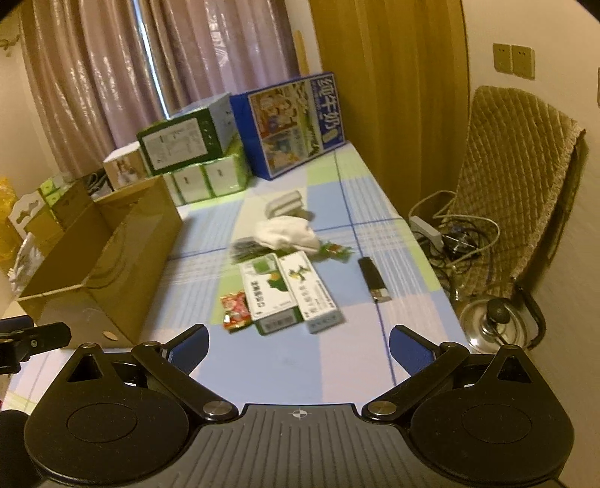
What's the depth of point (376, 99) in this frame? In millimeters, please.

736 millimeters from the camera.

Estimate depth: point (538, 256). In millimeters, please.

Maybe 577 millimeters.

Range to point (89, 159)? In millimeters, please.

1508 millimeters.

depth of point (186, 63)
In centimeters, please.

121.2 centimeters from the camera.

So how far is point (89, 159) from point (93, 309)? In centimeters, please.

189.5 centimeters

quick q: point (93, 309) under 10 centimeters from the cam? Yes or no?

No

